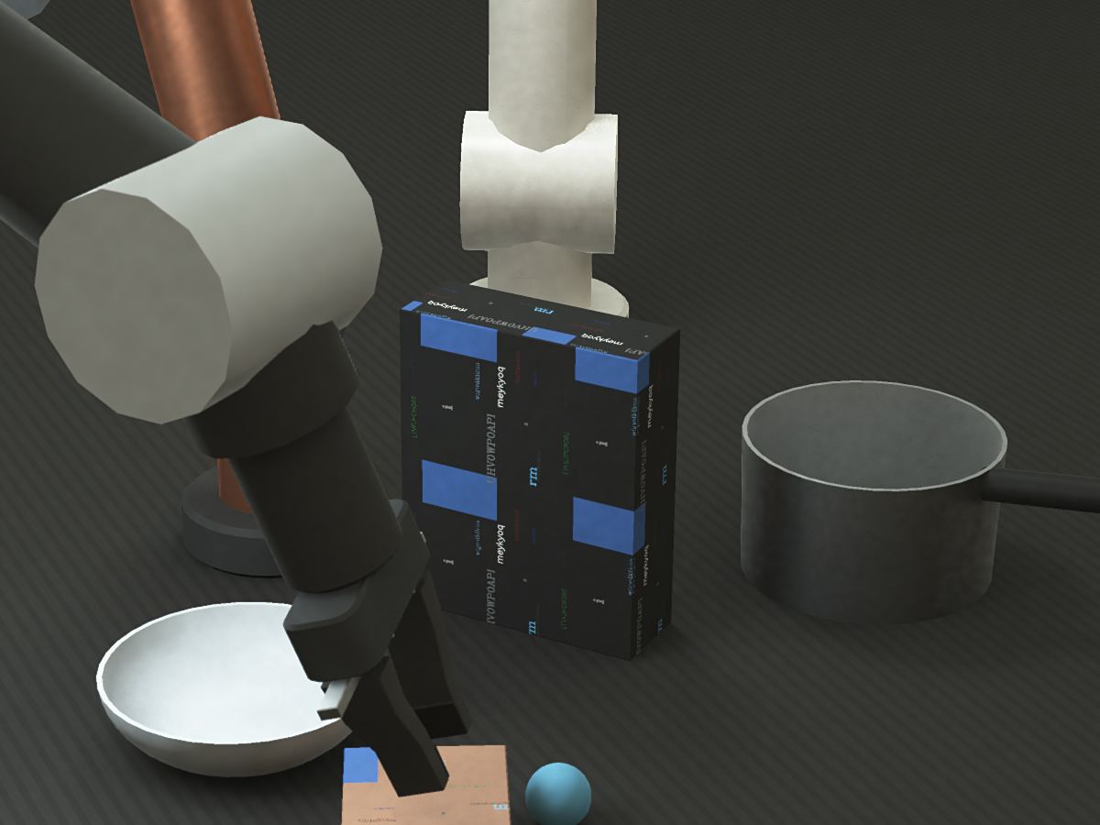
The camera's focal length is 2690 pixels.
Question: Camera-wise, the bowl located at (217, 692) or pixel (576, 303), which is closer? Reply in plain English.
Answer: The bowl located at (217, 692) and pixel (576, 303) differ in depth, and the closer of them is the bowl located at (217, 692).

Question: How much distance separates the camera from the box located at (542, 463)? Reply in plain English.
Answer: Along the camera's viewing axis, the box located at (542, 463) is 163cm out.

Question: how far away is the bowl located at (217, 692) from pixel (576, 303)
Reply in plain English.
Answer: The estimated distance from the bowl located at (217, 692) to pixel (576, 303) is 57cm.

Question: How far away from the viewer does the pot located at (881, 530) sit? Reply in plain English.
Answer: Relative to the camera, the pot located at (881, 530) sits at a depth of 166cm.

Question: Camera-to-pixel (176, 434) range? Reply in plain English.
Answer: The camera is separated from pixel (176, 434) by 194cm.

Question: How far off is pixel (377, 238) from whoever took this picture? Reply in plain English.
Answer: Along the camera's viewing axis, pixel (377, 238) is 112cm out.

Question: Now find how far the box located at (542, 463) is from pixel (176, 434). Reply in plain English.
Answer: Going straight from pixel (176, 434) to the box located at (542, 463) covers 41cm.

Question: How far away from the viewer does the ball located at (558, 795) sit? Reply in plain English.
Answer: Relative to the camera, the ball located at (558, 795) sits at a depth of 146cm.

